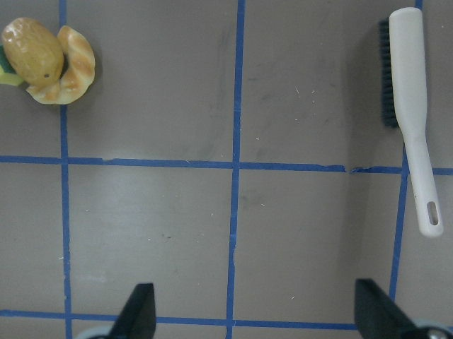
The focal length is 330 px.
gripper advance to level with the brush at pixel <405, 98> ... 9.9 in
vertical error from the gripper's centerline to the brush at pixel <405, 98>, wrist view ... up 4.7 in
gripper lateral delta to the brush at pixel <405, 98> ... right 7.9 in
